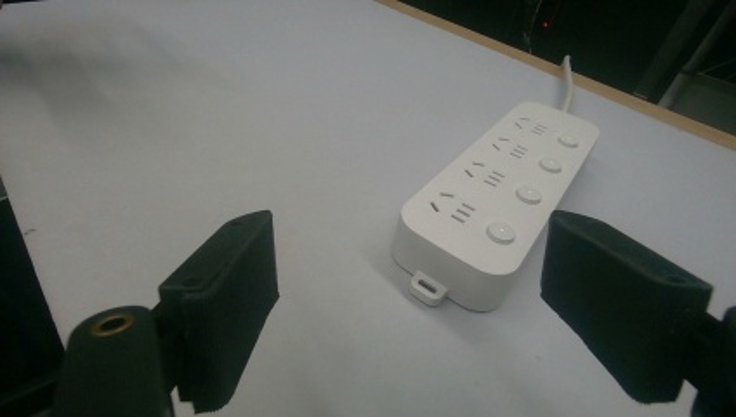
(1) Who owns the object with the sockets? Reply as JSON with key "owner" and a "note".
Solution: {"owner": null, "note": "can't tell from the photo"}
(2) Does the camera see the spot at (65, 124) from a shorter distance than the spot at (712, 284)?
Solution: No.
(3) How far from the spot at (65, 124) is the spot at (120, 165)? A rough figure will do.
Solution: 7 cm.
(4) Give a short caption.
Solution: White power strip on a pale table
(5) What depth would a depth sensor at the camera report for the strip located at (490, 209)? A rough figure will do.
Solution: 21 cm.
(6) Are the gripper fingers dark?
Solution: Yes, they are.
